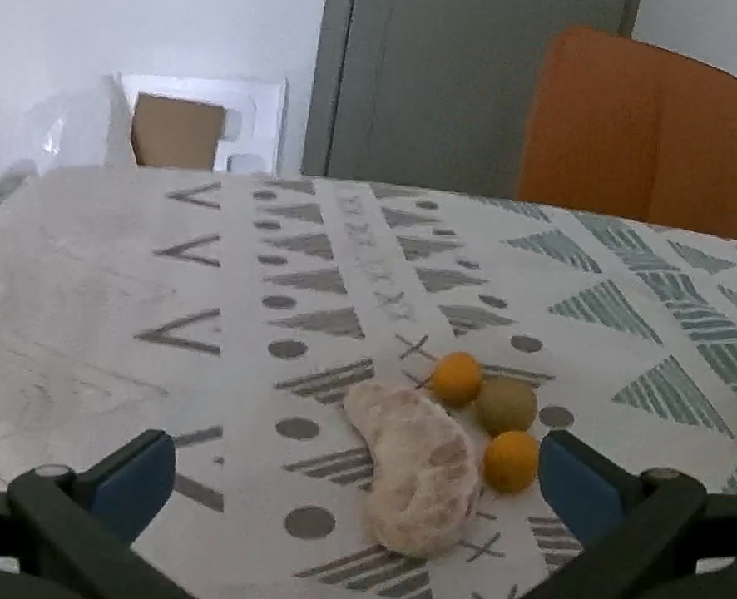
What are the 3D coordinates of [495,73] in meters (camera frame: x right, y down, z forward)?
(0.356, -0.631, 1.630)

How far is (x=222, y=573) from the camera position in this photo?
0.19 meters

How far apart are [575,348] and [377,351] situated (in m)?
0.12

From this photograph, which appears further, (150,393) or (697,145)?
(697,145)

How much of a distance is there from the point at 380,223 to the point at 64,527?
37.5 centimetres

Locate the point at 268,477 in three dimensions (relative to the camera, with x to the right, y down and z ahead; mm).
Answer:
(-38, 68, 228)

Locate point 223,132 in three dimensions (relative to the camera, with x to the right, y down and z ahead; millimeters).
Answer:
(-393, -451, 1604)

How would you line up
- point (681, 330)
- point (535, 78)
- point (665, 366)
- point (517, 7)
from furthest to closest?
point (535, 78)
point (517, 7)
point (681, 330)
point (665, 366)

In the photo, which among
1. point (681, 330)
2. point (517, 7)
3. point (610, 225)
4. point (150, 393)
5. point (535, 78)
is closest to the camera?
point (150, 393)

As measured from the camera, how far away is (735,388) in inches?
13.05

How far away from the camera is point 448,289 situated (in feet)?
1.20

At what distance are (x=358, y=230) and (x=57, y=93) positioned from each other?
1472 mm

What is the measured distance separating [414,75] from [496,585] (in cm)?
157.6

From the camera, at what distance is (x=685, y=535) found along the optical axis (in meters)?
0.08

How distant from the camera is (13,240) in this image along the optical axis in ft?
1.12

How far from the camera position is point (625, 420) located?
288 millimetres

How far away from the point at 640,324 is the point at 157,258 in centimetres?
30.3

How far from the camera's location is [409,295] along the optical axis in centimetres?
35.4

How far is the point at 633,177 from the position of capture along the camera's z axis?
77.6 cm

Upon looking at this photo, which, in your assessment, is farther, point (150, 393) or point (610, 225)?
point (610, 225)

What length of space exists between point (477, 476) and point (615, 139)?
2.137ft

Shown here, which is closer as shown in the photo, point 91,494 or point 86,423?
point 91,494

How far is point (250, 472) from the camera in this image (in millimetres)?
229
